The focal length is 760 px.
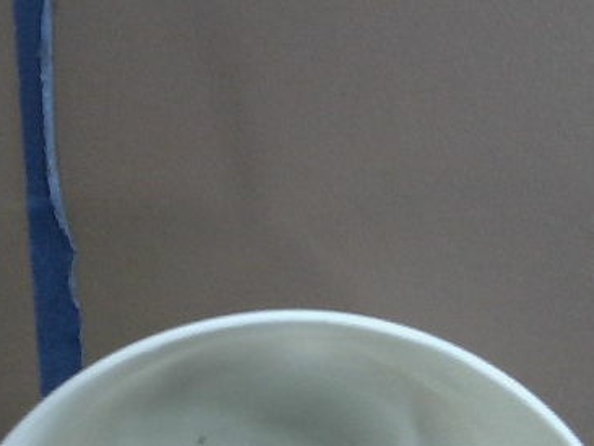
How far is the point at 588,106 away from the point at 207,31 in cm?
8.4

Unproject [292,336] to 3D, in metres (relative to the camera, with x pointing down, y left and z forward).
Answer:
(0.023, 0.001, 0.153)

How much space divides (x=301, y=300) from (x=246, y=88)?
4.7 centimetres

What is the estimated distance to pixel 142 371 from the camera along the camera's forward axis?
15.1cm

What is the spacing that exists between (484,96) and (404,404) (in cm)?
6.8

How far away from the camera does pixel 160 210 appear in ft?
0.532

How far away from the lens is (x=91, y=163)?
0.161 meters

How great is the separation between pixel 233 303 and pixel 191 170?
3.0 centimetres

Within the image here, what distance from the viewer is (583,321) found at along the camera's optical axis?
0.562ft

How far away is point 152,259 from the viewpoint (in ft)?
0.532

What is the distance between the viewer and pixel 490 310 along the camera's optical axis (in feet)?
0.555

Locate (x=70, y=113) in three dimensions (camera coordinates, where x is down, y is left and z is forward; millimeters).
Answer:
(-23, 48, 160)

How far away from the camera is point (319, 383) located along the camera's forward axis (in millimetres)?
155

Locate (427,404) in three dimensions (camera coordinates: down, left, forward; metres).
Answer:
(0.037, -0.027, 0.156)

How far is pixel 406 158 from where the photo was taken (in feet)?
0.548

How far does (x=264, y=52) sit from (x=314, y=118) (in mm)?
17

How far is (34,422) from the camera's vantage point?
14.6cm

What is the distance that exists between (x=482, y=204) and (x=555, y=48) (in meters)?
0.037
